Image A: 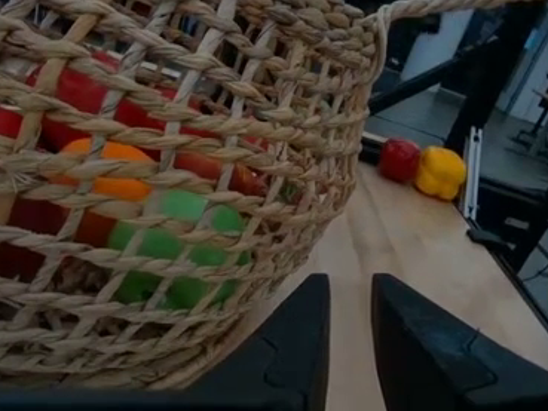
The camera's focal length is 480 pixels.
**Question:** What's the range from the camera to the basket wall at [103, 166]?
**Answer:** 19.1 cm or so.

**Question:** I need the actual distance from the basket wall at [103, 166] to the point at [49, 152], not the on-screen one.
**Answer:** My estimate is 2.3 cm.

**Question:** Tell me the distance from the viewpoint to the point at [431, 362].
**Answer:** Maybe 6.7 cm.

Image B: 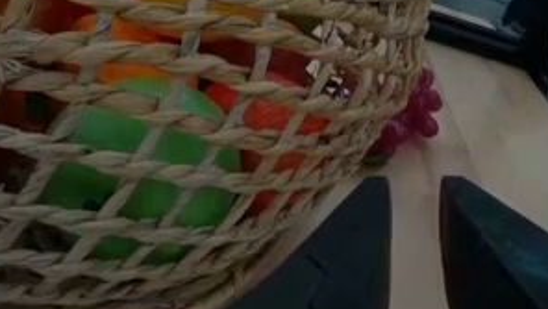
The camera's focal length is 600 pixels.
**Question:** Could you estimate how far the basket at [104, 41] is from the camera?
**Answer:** Its depth is about 19.5 cm.

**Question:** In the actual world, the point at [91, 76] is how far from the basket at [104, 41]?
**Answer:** The distance is about 1.2 cm.

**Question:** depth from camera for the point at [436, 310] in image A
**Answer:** The camera is 8.4 cm from the point at [436, 310] in image A.

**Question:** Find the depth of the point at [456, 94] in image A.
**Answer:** Its depth is about 76.4 cm.

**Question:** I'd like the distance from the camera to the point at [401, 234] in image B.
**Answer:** It's 36.8 cm away.

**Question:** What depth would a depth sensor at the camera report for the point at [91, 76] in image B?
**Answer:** Close to 19.8 cm.

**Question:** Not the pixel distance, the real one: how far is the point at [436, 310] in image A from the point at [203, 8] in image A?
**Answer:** 16.6 cm or so.

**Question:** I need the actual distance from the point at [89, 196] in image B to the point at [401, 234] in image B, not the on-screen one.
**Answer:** roughly 20.2 cm

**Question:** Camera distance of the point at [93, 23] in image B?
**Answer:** Depth: 20.1 cm.

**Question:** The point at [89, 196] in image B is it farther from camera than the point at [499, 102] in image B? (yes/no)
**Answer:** No

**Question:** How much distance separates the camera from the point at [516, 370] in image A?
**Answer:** I'd say 6.1 cm.

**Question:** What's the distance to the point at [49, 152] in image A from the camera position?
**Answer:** The camera is 19.5 cm from the point at [49, 152] in image A.

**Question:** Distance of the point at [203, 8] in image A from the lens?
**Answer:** Estimated at 20.2 cm.

